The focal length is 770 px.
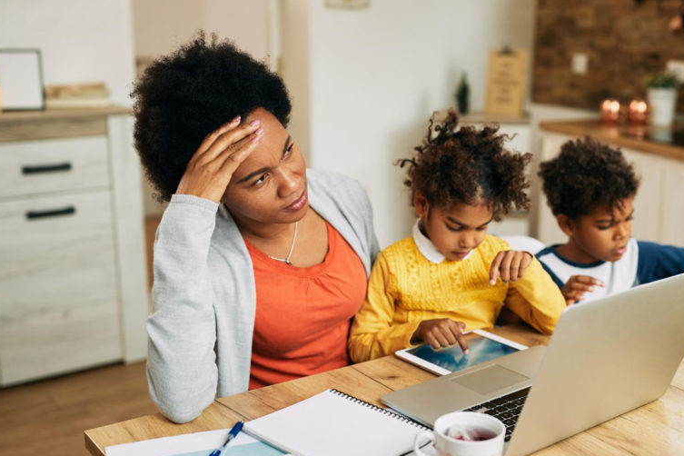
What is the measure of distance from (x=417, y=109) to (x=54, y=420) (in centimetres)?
267

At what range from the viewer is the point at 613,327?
1.00 m

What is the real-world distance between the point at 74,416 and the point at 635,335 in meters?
2.38

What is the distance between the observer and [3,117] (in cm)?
292

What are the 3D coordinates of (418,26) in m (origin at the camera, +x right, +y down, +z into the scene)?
(0.44, -1.17, 4.47)

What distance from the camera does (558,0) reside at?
4523 mm

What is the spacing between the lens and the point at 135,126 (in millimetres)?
1497

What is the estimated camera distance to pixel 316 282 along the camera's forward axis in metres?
1.53

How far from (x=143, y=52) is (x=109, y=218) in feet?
10.6

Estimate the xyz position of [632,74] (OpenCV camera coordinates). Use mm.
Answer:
(1568, -826, 4093)

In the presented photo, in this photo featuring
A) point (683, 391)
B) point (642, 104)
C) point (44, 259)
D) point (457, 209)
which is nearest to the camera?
point (683, 391)

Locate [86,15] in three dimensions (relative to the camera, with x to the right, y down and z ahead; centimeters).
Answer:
(-106, -89, 330)

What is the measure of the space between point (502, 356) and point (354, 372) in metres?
0.27

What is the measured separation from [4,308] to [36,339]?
0.18 m

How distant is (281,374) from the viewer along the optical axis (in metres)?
1.54

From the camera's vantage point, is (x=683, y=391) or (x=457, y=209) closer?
(x=683, y=391)

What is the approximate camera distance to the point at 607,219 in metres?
1.73

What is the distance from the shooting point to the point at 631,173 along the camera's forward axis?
1.81 m

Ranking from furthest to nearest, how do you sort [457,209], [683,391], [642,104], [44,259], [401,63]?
1. [401,63]
2. [642,104]
3. [44,259]
4. [457,209]
5. [683,391]

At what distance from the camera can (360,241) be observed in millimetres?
1677

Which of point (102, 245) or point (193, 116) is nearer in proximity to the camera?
point (193, 116)

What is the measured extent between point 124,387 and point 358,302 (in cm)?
186

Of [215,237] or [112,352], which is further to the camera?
[112,352]
